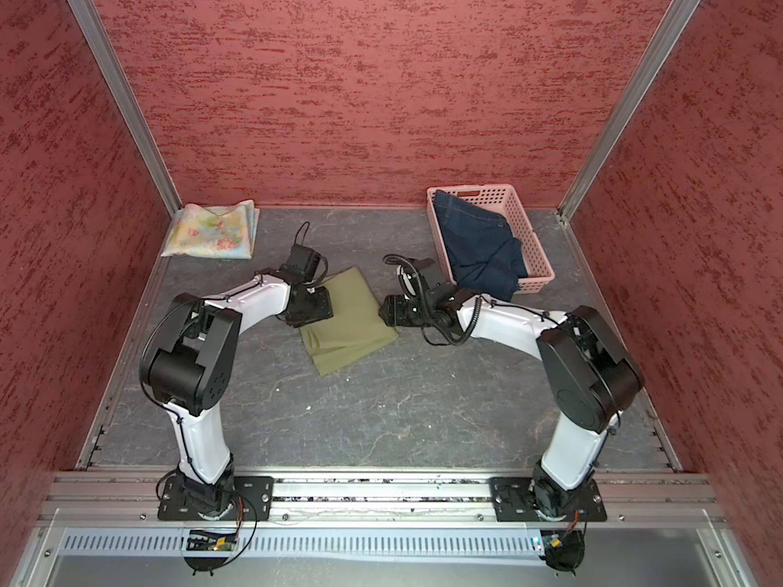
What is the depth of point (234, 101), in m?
1.00
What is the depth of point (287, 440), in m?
0.82
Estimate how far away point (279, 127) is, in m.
1.06
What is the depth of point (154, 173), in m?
1.15
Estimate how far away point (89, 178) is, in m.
0.88
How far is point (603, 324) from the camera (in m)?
0.52
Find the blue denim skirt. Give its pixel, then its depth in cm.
(483, 244), 109.6 cm
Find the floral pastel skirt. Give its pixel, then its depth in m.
(196, 230), 1.140 m
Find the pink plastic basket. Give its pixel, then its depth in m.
(539, 271), 1.042 m
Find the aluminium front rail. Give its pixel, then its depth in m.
(74, 497), 0.764 m
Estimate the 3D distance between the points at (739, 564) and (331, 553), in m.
0.70
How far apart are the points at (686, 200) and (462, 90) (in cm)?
52.2
